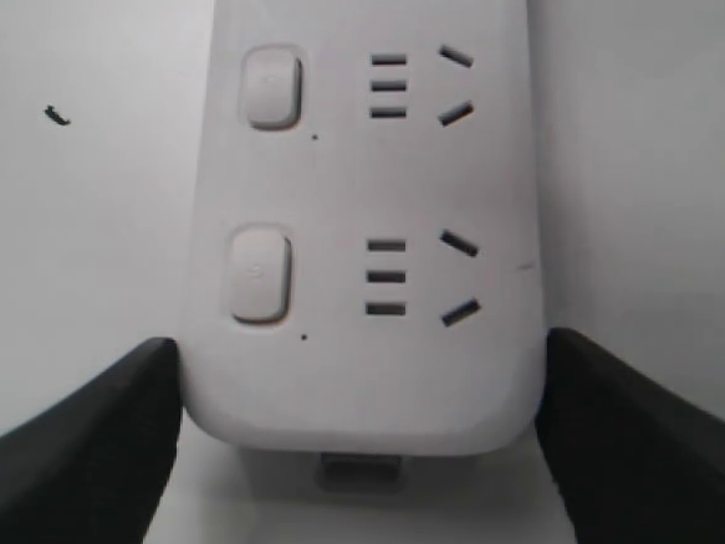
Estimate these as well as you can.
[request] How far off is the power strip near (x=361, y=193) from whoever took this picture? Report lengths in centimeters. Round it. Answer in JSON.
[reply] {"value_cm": 12}
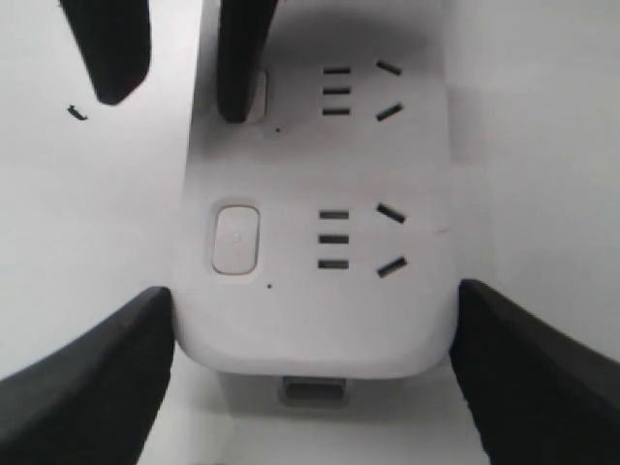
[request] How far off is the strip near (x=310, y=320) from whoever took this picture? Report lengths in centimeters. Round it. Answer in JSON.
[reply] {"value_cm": 11}
